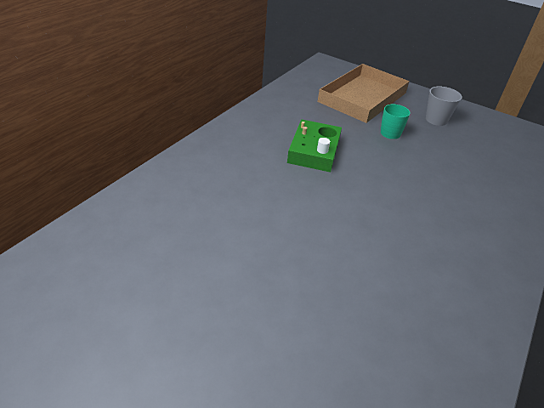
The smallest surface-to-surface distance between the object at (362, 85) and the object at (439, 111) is 4 inches.
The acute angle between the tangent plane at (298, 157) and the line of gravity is 1 degree.
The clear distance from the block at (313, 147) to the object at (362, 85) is 5 inches.
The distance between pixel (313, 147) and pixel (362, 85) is 18 inches.
